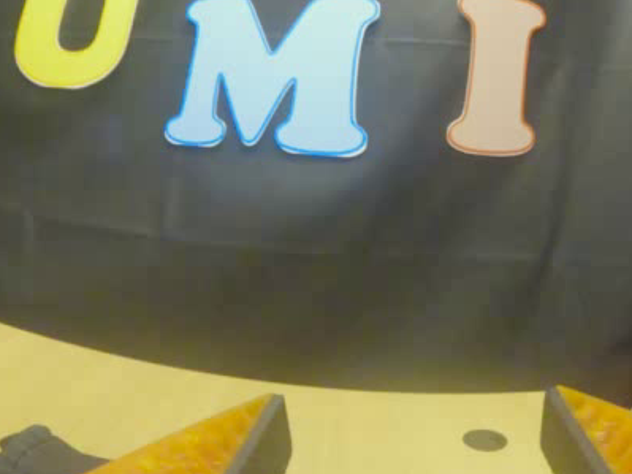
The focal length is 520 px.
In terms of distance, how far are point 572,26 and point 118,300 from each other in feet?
3.195

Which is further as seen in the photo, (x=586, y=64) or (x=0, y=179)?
(x=0, y=179)

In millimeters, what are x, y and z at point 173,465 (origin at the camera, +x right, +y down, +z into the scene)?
(-37, 64, 111)

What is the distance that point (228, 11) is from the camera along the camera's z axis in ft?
2.577

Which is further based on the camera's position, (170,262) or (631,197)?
(170,262)

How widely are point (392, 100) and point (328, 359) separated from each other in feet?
1.601

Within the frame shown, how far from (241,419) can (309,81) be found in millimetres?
716

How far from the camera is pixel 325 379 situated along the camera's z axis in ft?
2.722

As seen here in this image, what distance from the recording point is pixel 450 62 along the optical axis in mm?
742

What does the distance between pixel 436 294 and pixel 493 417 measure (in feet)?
0.830

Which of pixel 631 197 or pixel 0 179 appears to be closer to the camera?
pixel 631 197

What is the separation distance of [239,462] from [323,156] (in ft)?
2.302

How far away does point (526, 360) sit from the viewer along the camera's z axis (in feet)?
2.617

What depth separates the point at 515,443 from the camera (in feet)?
1.790

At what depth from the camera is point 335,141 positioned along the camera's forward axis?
2.542 feet

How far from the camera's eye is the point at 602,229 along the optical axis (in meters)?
0.733

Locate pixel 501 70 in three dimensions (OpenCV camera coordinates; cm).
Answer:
(29.5, -30.3, 73.4)

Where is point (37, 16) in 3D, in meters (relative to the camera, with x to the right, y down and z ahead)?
(-0.608, -0.472, 0.844)

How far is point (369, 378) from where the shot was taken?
0.822 m

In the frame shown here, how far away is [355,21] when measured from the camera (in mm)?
752

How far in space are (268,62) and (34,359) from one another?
64.7 centimetres
